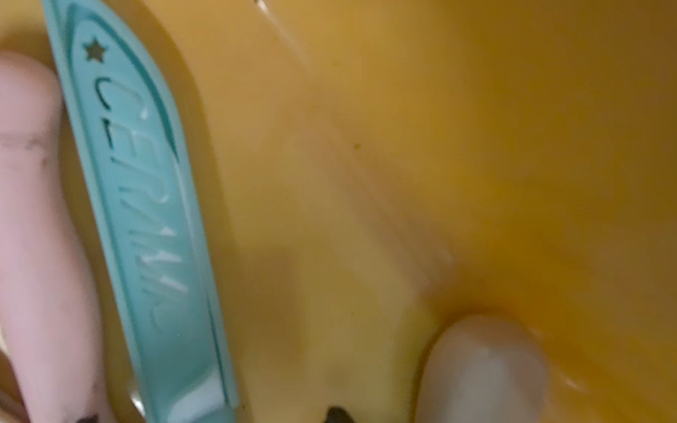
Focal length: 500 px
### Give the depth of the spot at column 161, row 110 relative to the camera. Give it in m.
0.084 m

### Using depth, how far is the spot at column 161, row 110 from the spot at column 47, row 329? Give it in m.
0.043 m

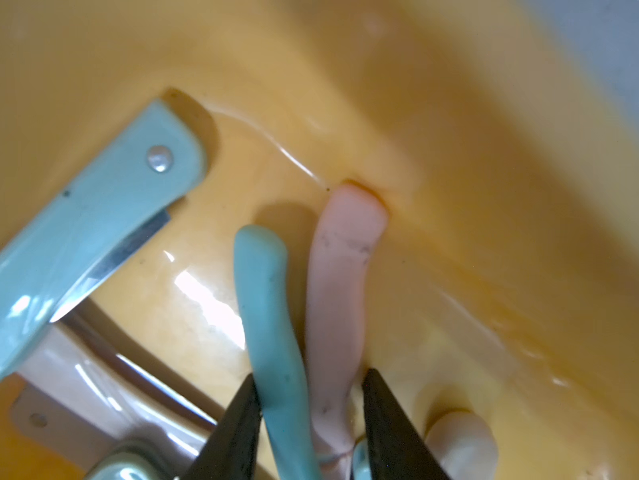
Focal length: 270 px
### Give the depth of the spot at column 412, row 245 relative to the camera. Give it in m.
0.088 m

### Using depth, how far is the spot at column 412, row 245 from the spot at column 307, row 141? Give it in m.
0.045 m

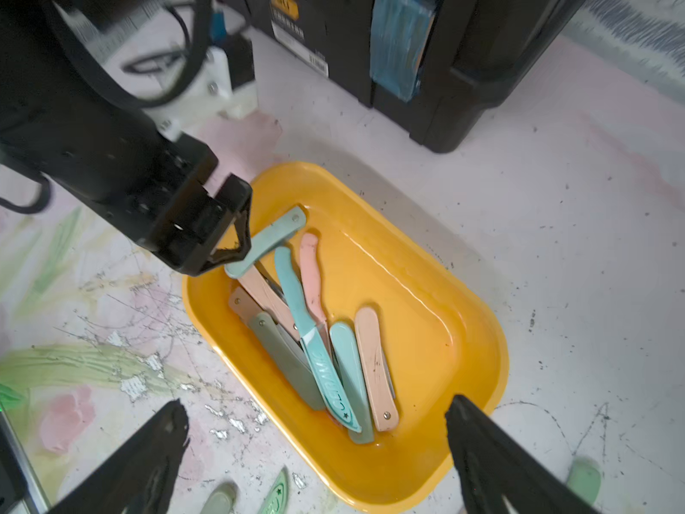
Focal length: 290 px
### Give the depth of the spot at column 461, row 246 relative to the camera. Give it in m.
0.297 m

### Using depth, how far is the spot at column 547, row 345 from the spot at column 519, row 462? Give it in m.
0.249 m

